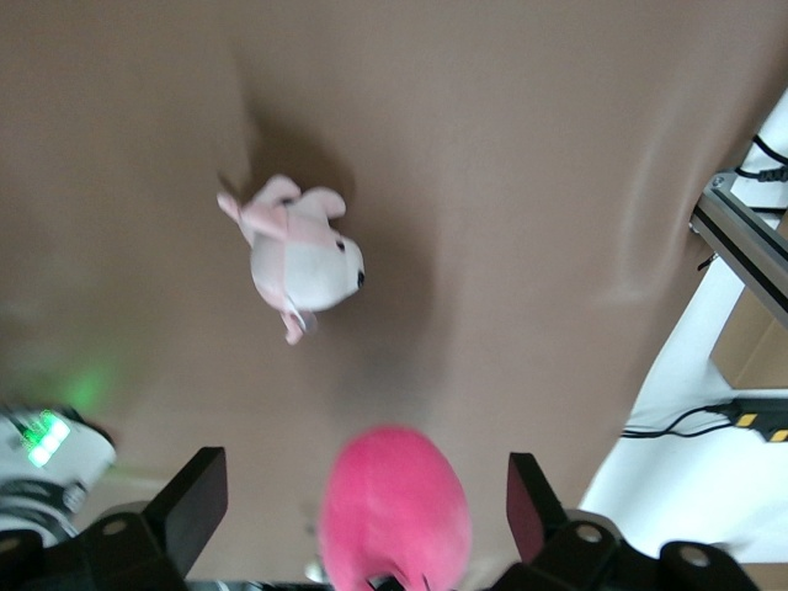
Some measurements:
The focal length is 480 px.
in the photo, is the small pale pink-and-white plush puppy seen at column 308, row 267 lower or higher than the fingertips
higher
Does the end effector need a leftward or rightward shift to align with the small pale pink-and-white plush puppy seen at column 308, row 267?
left
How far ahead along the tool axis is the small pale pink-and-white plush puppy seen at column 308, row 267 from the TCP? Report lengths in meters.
about 0.395 m
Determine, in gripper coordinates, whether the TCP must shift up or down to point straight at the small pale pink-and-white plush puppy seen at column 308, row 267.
up
